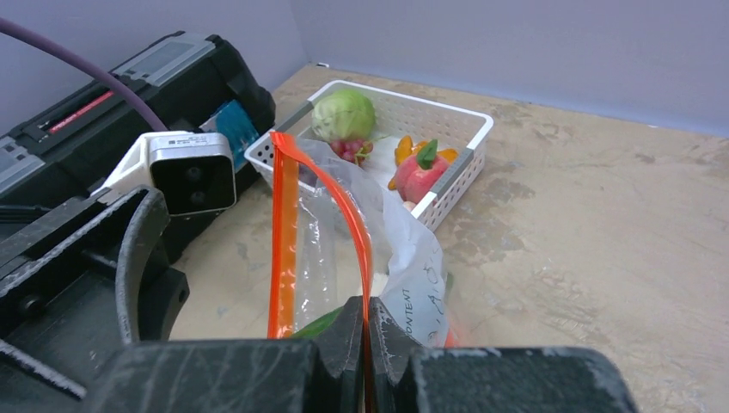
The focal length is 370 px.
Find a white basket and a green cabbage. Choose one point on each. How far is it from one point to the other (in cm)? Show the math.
White basket: pixel (426, 120), depth ≈ 53.8 cm
Green cabbage: pixel (342, 115), depth ≈ 53.7 cm
Difference in the image plane ≈ 12.2 cm
Depth difference = 53.8 - 53.7 = 0.1 cm
Distance = √(difference in the image plane² + depth difference²) = √(12.2² + 0.1²) = 12.2 cm
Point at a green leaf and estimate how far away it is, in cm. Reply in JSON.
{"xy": [429, 152], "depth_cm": 45.9}
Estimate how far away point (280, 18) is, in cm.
80.6
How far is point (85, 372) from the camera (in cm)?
12.3
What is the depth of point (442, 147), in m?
0.555
